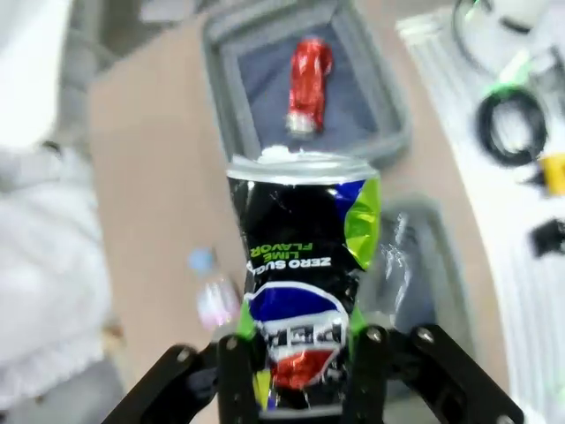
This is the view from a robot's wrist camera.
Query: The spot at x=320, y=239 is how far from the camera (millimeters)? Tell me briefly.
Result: Looks like 101 mm.
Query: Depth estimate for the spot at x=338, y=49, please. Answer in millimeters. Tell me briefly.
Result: Maybe 431 mm.
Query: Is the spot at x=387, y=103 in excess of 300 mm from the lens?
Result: yes
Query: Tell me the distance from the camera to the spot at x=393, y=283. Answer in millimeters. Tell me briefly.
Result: Estimated at 387 mm.
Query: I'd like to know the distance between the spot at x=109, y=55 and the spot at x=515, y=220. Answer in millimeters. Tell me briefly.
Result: I'd say 1931 mm.
